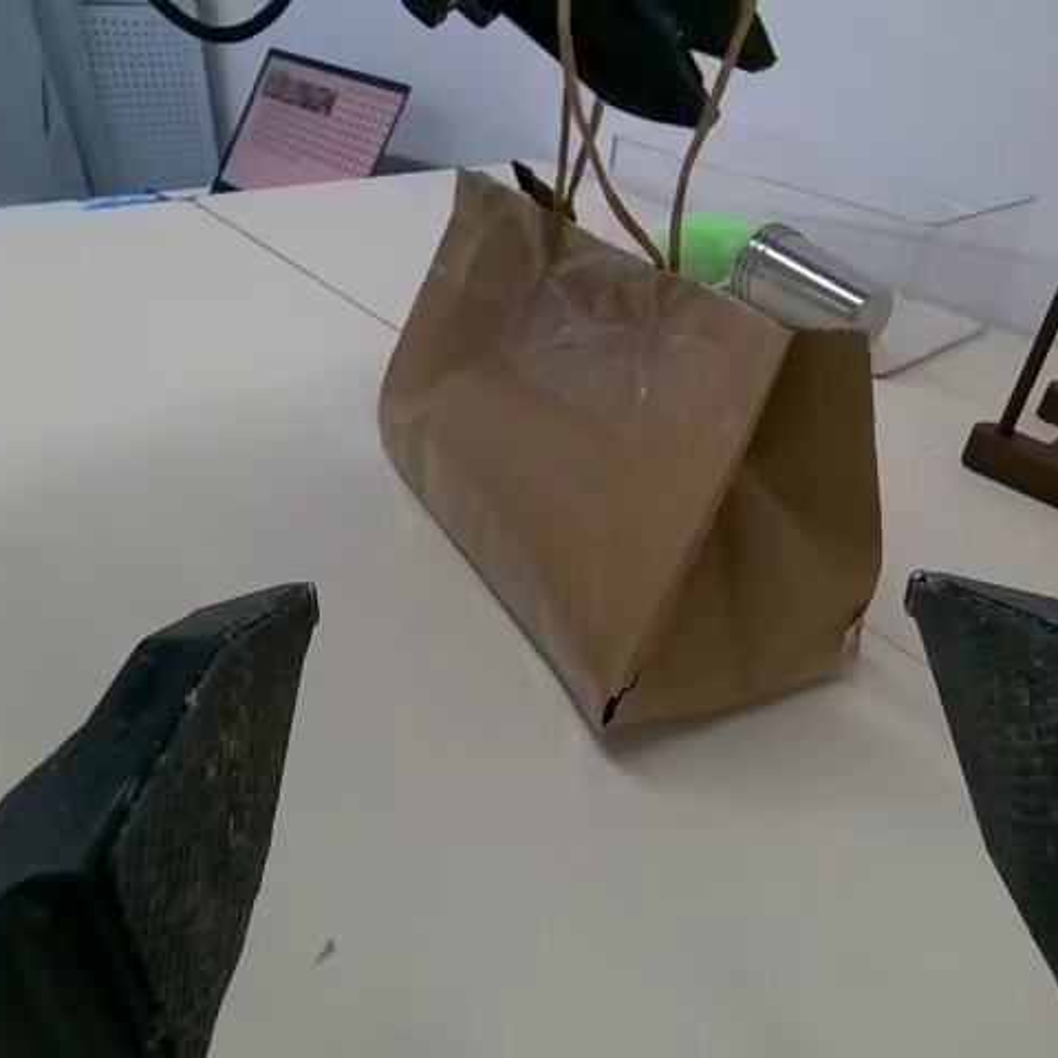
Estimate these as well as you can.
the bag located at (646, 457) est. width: 12.4 centimetres
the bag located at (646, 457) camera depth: 25.0 centimetres
